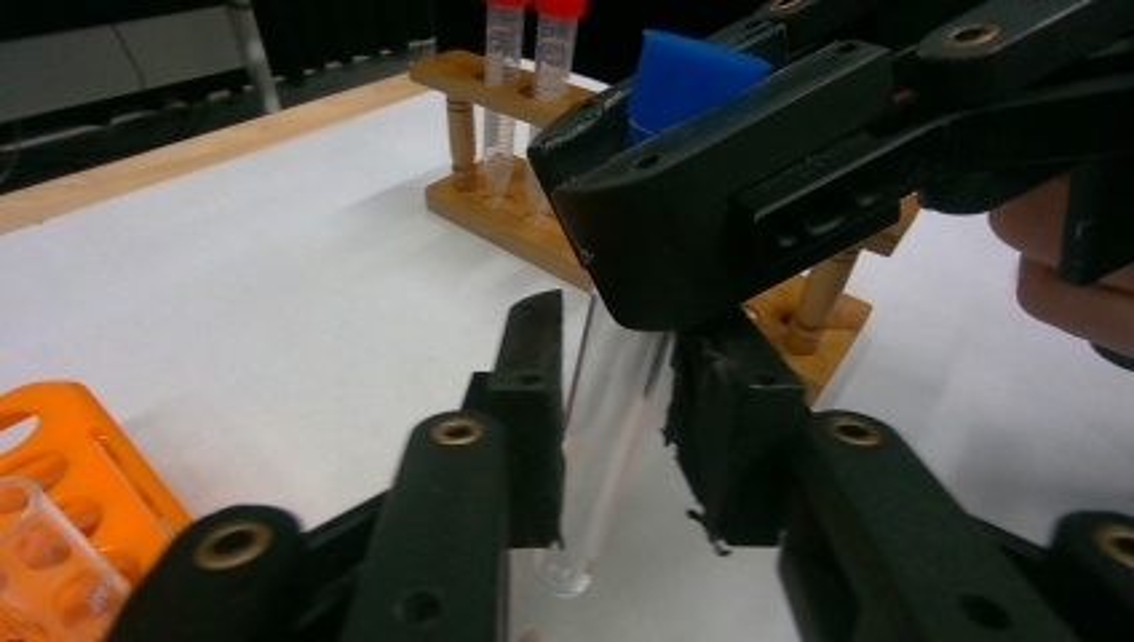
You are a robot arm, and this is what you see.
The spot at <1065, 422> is 0.0cm above the table.
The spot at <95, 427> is 4.8cm above the table.
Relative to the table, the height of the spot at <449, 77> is 8.4cm.
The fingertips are 10.5cm off the table.
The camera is 18.6cm above the table.
